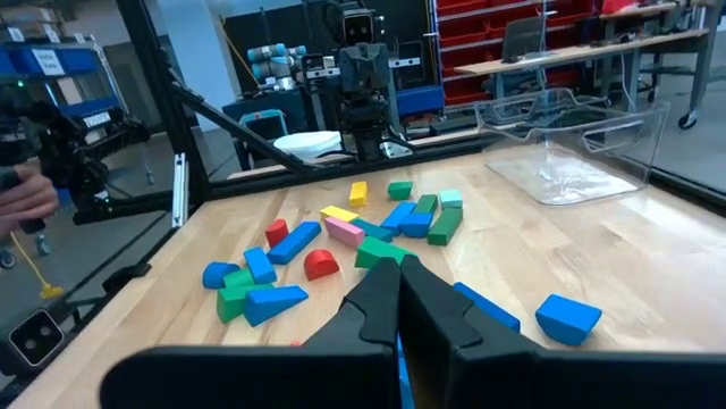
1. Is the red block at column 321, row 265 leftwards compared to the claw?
Yes
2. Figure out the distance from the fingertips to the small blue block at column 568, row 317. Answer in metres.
Roughly 0.23 metres.
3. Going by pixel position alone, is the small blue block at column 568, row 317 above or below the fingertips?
The small blue block at column 568, row 317 appears below the fingertips in the camera image.
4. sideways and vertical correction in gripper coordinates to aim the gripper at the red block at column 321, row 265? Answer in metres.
It's 0.06 metres left and 0.15 metres down in the gripper's frame.
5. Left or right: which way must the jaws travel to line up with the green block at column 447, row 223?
Right, judging by the image.
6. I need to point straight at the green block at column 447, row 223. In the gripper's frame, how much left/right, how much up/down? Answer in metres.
You'd move 0.09 metres right and 0.13 metres down.
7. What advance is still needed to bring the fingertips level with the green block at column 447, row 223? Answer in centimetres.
Something like 33 centimetres.
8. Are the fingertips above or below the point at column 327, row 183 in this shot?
The fingertips appear below the point at column 327, row 183 in the shot.
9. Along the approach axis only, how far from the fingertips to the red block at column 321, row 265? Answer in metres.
About 0.28 metres along the axis.
